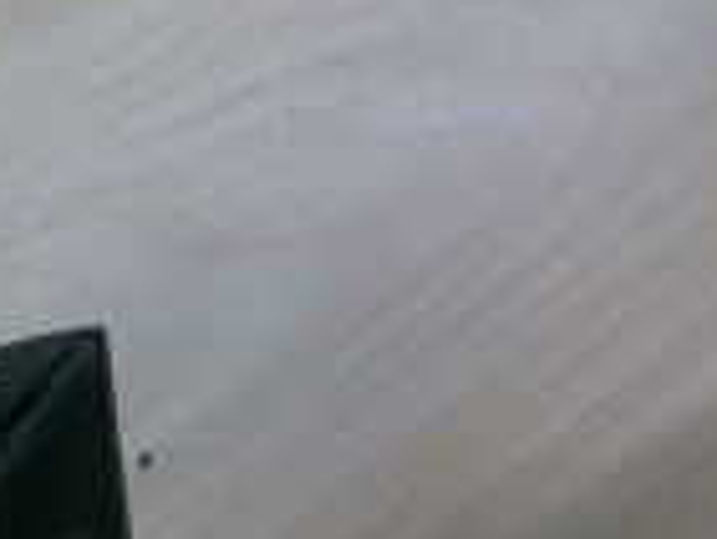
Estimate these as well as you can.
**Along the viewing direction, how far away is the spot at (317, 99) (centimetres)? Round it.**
15 centimetres

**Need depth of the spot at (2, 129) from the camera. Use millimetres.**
159 millimetres

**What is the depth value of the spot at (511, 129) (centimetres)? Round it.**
15 centimetres

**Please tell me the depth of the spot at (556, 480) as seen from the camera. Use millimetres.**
138 millimetres

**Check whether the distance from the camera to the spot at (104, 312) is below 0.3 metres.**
Yes

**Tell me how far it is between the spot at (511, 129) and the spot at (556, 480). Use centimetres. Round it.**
5 centimetres

